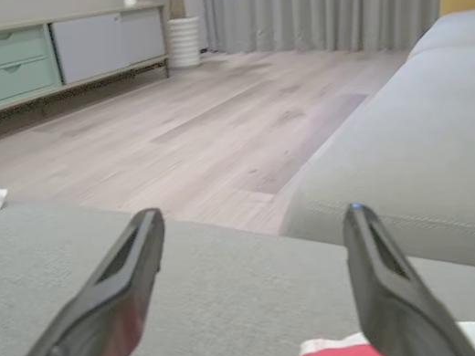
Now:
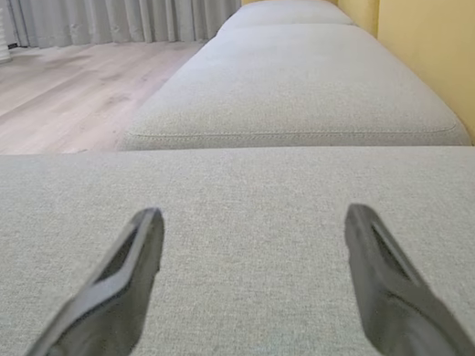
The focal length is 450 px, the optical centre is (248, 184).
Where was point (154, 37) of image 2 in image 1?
[337, 46]
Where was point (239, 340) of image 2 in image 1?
out of view
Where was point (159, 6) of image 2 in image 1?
[346, 14]
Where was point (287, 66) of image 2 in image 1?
out of view
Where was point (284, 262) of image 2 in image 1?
out of view
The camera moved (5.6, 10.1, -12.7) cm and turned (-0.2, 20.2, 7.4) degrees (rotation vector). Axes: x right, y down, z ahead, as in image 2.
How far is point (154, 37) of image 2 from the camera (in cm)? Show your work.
Match in image 1: (337, 46)
Lens distortion: small
Without the rotation = (337, 46) rotated by (0.2, -20.2, -7.4) degrees = (158, 44)
Shift in y = 44 - 37 = 7 px, too small to triangulate
Depth by eye ≈ 380.2 cm
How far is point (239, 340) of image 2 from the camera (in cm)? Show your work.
Match in image 1: out of view, so can't triangulate
Depth by eye ≈ 24.0 cm
